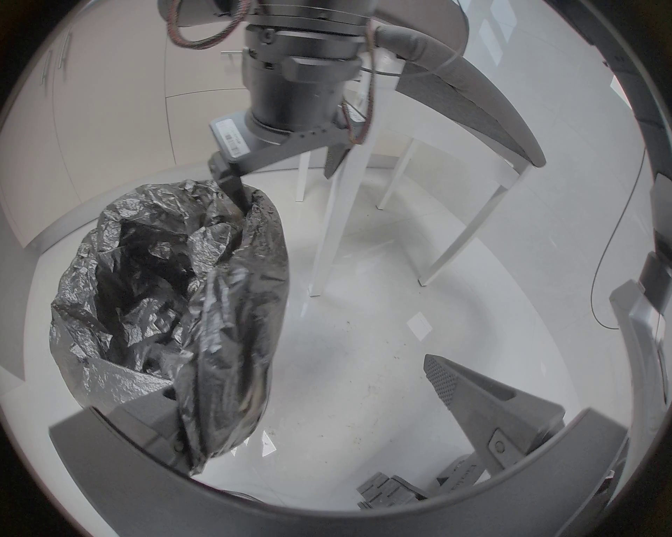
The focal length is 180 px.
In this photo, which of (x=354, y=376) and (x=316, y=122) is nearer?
(x=316, y=122)

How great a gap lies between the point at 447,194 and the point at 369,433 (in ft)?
3.877

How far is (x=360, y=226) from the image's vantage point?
0.615 meters

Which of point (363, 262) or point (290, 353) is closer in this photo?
point (290, 353)

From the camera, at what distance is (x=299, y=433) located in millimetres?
241

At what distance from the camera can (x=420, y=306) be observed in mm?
477

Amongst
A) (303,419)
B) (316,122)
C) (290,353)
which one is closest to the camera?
(316,122)

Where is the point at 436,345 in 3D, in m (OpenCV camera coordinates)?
(0.264, 0.201, 0.415)

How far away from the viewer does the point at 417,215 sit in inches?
31.00

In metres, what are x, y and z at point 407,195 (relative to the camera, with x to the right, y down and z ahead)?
(0.384, -0.392, 0.889)

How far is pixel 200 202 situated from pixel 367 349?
0.388 m

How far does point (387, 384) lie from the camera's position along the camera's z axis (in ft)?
1.083

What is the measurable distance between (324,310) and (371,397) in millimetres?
208

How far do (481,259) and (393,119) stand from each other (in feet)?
2.940

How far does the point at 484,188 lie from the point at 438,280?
678 millimetres

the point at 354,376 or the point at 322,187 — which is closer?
the point at 354,376

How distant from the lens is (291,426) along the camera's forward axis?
0.246 m

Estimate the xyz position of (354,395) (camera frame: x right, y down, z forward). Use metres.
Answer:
(0.037, 0.244, 0.305)

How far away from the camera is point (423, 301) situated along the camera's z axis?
49.0 centimetres

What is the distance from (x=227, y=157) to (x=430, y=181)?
1219mm

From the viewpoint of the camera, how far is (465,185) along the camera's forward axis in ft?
2.706

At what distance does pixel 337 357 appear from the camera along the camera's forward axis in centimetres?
34.4

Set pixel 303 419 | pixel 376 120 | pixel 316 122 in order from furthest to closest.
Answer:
pixel 303 419 → pixel 376 120 → pixel 316 122
